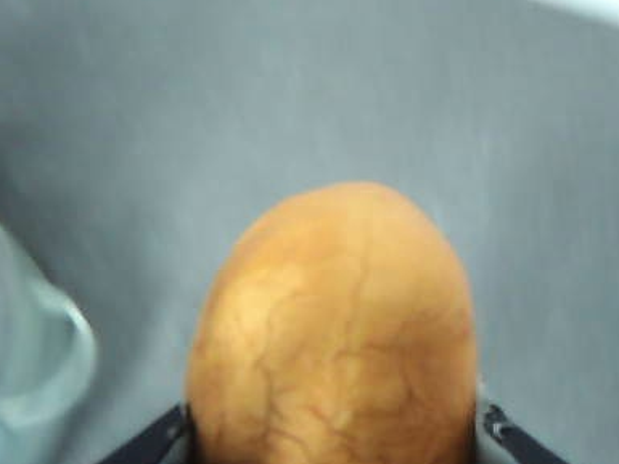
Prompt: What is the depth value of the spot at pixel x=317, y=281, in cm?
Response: 10.9 cm

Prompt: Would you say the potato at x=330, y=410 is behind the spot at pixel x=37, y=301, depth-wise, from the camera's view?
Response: no

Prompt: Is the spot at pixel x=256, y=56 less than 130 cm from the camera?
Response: yes

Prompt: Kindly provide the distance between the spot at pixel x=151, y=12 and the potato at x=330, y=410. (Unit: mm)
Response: 590 mm

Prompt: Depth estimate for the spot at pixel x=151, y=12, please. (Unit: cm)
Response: 63.4 cm

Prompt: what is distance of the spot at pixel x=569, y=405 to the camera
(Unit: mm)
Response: 507 mm

